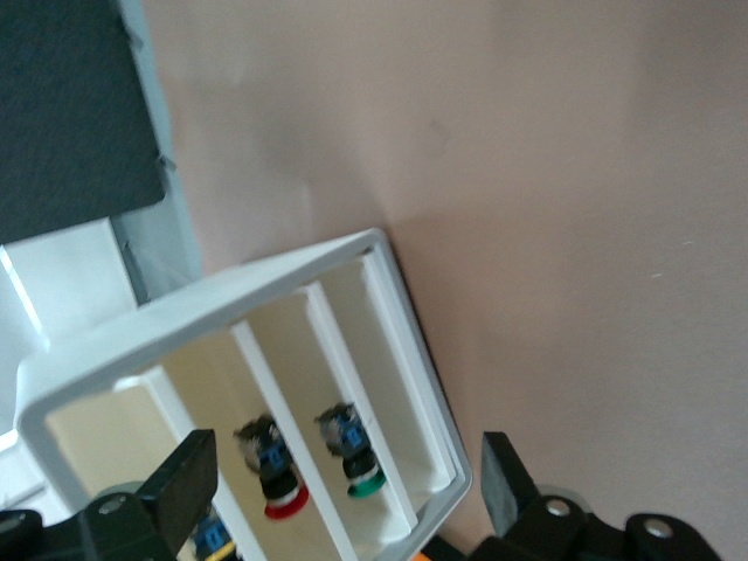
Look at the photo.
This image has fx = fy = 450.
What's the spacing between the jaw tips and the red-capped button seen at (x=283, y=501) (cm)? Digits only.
24.0
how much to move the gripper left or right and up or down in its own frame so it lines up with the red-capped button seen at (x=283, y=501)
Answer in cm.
6.6 to the left, then 13.0 down
